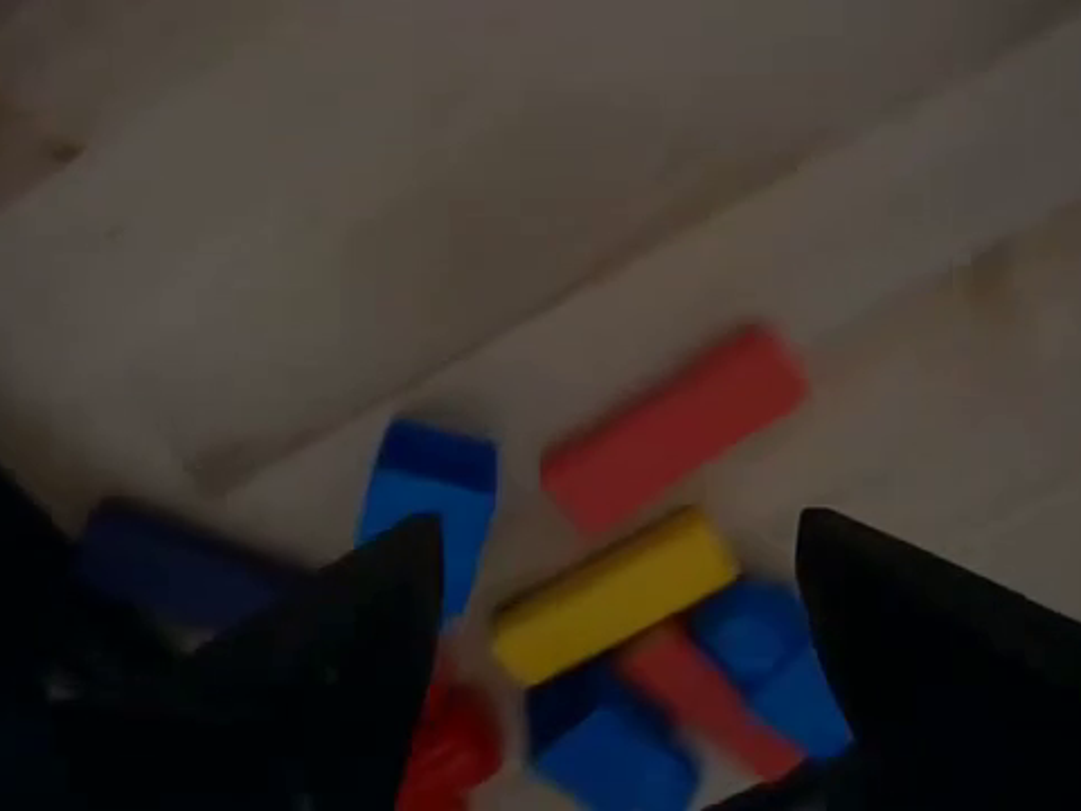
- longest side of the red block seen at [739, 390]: 3.0 inches.
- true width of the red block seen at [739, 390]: 1.0 inches.
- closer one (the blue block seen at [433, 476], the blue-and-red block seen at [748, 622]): The blue block.
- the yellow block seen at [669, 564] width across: 1.0 inches.
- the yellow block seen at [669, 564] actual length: 3.0 inches.
